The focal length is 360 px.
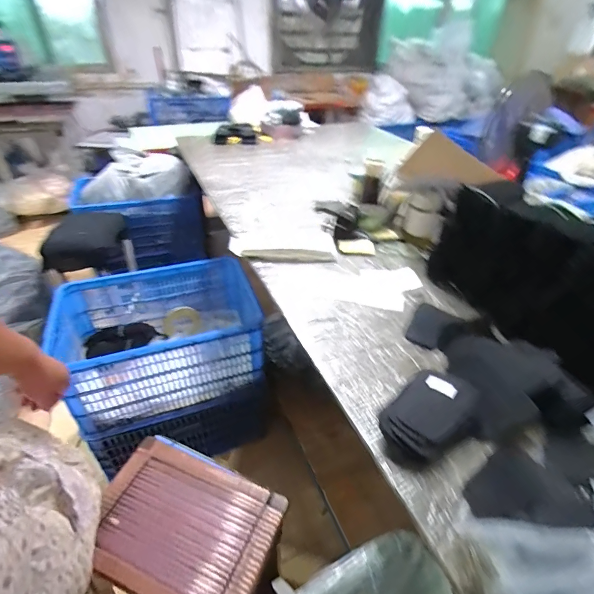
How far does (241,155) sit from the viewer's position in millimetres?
1852

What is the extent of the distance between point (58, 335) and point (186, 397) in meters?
0.406

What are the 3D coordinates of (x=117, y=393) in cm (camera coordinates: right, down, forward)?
(-50.7, 27.2, 102.2)

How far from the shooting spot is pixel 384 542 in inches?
21.16

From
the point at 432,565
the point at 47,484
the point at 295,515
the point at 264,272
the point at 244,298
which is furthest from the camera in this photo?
the point at 244,298

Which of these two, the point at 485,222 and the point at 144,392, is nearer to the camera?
the point at 485,222

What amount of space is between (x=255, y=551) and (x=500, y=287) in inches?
27.10

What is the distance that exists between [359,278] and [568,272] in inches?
16.77

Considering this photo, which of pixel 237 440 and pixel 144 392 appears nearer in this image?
pixel 144 392

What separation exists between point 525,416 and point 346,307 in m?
0.403

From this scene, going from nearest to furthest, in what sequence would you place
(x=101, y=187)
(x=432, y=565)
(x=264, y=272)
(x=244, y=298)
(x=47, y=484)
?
(x=47, y=484)
(x=432, y=565)
(x=264, y=272)
(x=244, y=298)
(x=101, y=187)

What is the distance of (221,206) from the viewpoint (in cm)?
127.5

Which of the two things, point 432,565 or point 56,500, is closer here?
point 56,500

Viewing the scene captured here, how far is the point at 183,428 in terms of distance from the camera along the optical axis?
1.189 metres

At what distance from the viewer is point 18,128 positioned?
7.103 ft

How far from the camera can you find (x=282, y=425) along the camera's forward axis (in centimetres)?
126.9

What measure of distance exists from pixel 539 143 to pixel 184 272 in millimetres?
1413

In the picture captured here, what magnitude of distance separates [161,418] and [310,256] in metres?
0.687

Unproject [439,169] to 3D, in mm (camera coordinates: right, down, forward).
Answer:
(436, -391, 1105)

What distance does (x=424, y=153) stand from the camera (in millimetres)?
1082

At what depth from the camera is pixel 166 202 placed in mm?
1716

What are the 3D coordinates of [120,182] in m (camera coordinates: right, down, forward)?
(-0.838, -0.547, 1.721)

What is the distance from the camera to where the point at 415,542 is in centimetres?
54.1
